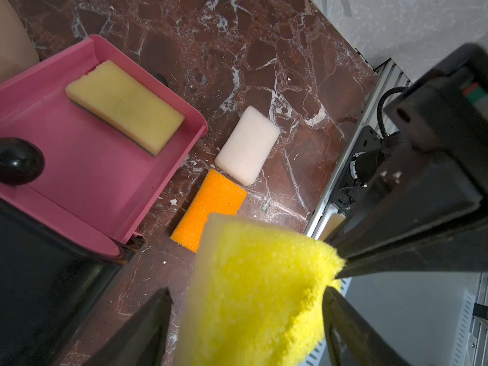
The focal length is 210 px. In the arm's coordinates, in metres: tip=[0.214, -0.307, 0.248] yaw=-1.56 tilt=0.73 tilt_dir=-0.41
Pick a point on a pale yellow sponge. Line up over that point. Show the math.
Pale yellow sponge: pixel (276, 286)
Where the gripper would land: (194, 247)
Offset right in the picture ≈ 0.009 m
Offset up in the picture ≈ 0.007 m, ignoring height (the point only appears below the landing spot because of the viewpoint)
Picture right, in the arm's axes = (cos(yaw), sin(yaw)) = (cos(-1.56), sin(-1.56)) = (0.011, -1.000)
Picture up, in the arm's axes = (-sin(yaw), cos(yaw)) = (1.000, 0.011)
Move = offset right · picture right + offset up · picture up = 0.009 · (0.011, -1.000) + 0.007 · (1.000, 0.011) = (0.007, -0.009) m
Goal = tip + move = (0.214, -0.307) + (0.007, -0.009) = (0.221, -0.316) m
Distance to move = √(0.007² + (-0.009)²) = 0.011 m
Lined up before the move (within 0.02 m)? 0.011 < 0.02, so yes
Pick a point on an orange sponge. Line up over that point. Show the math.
Orange sponge: pixel (221, 196)
Where the gripper would land: (194, 247)
Offset right in the picture ≈ 0.039 m
Offset up in the picture ≈ 0.071 m
Picture right, in the arm's axes = (cos(yaw), sin(yaw)) = (cos(-1.56), sin(-1.56)) = (0.011, -1.000)
Picture up, in the arm's axes = (-sin(yaw), cos(yaw)) = (1.000, 0.011)
Move = offset right · picture right + offset up · picture up = 0.039 · (0.011, -1.000) + 0.071 · (1.000, 0.011) = (0.071, -0.038) m
Goal = tip + move = (0.214, -0.307) + (0.071, -0.038) = (0.285, -0.345) m
Distance to move = √(0.071² + (-0.038)²) = 0.081 m
Lined up before the move (within 0.02 m)? 0.081 ≥ 0.02, so no
